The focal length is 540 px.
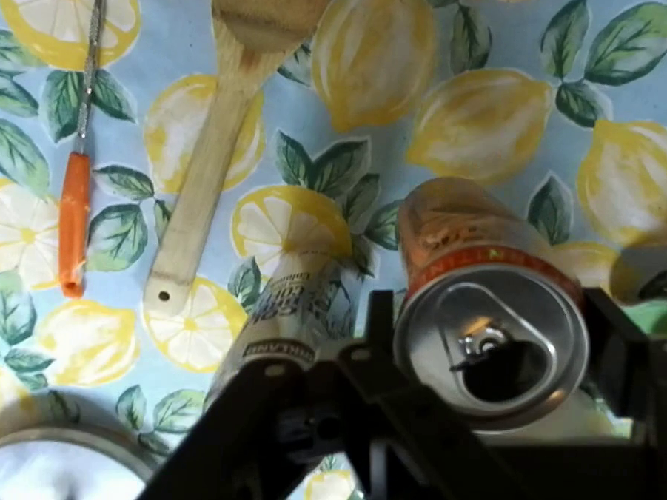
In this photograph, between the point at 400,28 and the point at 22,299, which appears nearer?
the point at 400,28

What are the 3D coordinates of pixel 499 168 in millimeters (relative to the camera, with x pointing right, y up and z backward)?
(101, 50, -322)

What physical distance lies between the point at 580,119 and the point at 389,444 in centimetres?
27.3

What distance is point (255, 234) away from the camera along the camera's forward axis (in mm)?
358

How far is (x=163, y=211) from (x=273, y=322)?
0.145 meters

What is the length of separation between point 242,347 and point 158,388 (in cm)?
20.6

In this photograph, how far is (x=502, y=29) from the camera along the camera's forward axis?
0.293m

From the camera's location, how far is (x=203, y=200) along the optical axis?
348mm

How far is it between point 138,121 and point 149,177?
0.112 ft

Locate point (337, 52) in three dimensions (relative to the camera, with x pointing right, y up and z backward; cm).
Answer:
(0.3, 11.2, -30.9)

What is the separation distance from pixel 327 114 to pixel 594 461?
0.267m

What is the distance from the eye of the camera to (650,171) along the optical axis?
311mm

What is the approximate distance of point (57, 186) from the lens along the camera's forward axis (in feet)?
1.186

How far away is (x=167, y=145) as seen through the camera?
1.121ft

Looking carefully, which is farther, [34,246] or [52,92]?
[34,246]

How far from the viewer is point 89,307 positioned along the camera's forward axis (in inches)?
15.56

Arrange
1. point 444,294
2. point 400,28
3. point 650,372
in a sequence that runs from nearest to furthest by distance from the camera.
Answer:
point 650,372, point 444,294, point 400,28

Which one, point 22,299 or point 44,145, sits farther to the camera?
point 22,299

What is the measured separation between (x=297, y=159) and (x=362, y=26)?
3.35 inches

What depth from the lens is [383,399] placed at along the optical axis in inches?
3.83

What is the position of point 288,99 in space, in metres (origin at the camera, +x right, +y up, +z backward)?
(-0.026, 0.088, -0.322)

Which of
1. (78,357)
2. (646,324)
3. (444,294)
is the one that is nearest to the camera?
(444,294)

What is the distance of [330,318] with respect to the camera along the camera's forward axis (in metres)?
0.277
